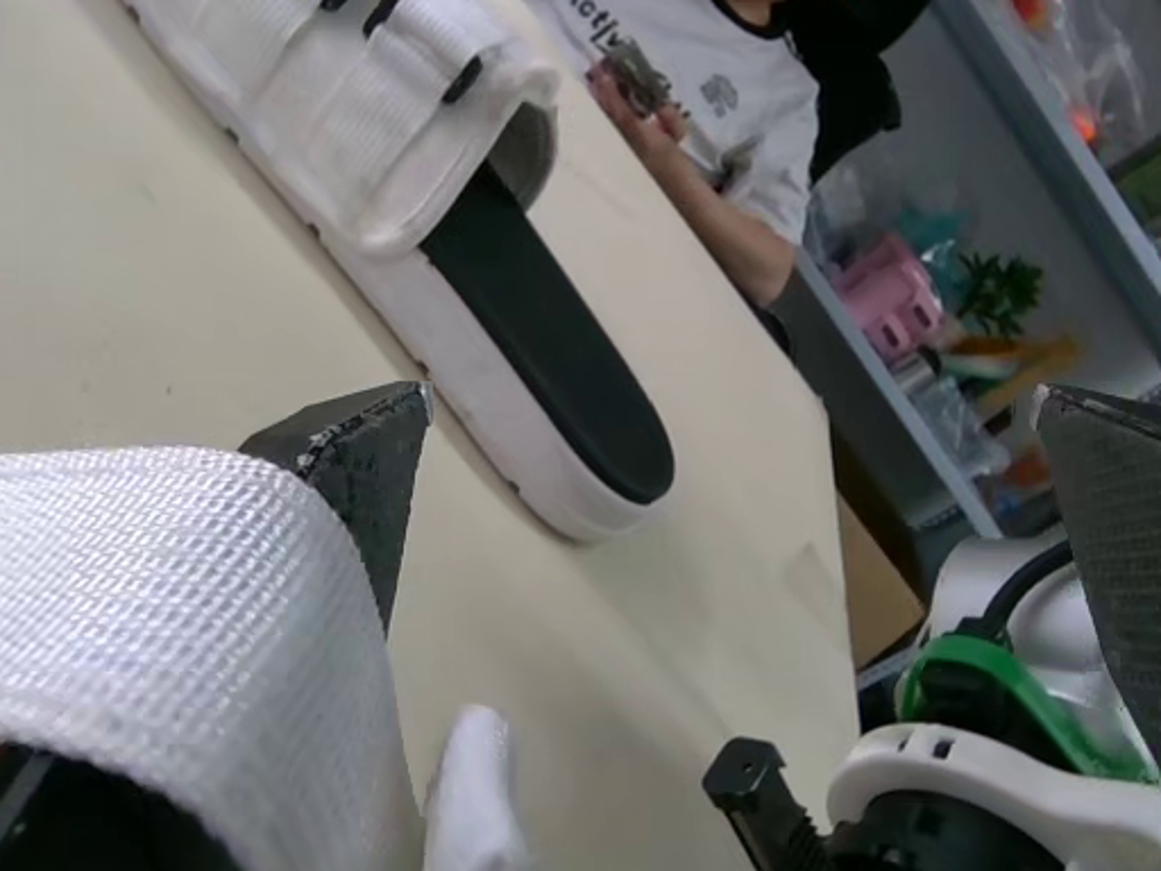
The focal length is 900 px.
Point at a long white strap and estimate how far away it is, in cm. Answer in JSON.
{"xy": [148, 615], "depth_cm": 5.5}
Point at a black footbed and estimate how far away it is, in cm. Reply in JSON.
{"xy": [486, 248], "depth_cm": 28.8}
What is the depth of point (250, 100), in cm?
24.6
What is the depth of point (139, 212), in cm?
21.2
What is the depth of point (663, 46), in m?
1.075
